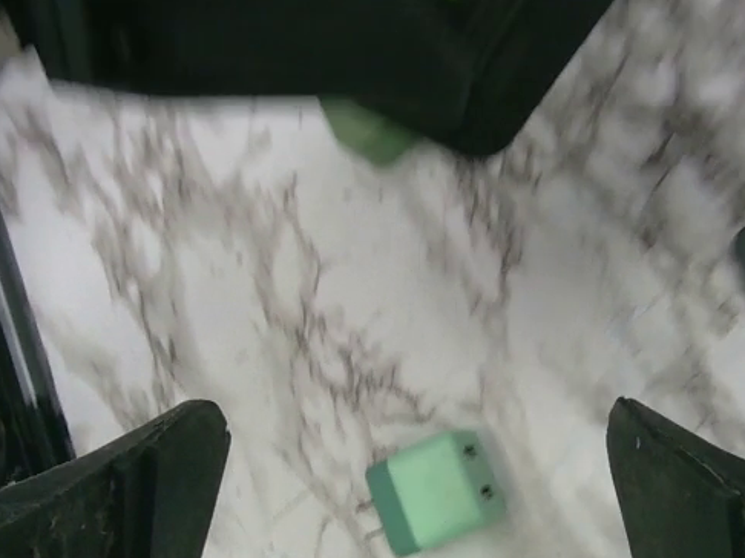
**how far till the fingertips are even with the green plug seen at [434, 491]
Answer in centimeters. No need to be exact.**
4 centimeters

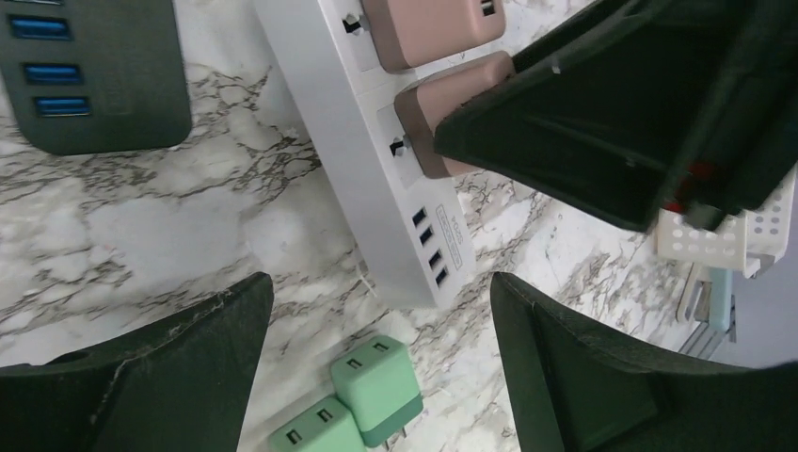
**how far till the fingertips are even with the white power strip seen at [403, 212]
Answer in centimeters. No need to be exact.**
3 centimeters

